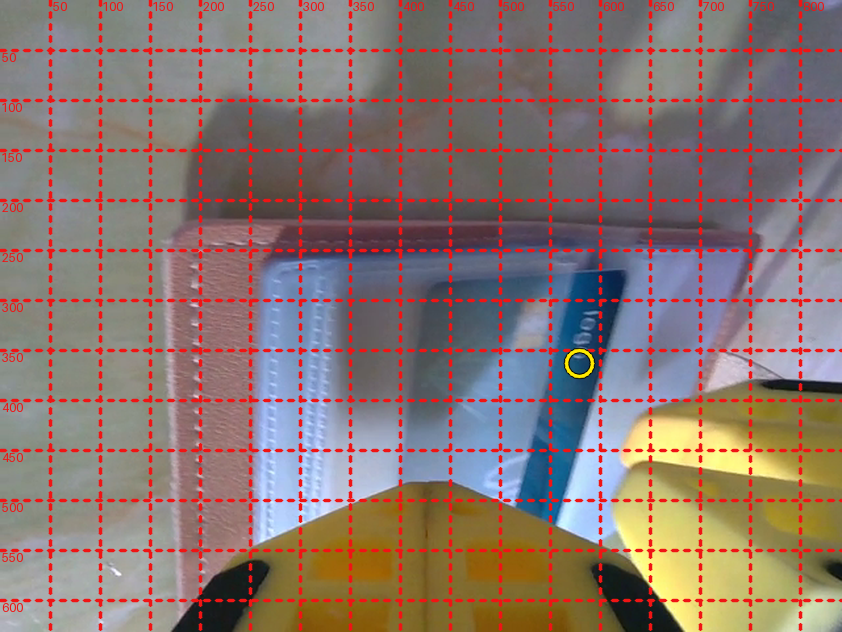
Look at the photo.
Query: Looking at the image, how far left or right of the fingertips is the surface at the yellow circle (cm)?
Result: right by 3.6
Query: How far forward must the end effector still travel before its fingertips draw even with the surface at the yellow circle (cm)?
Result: 3.5
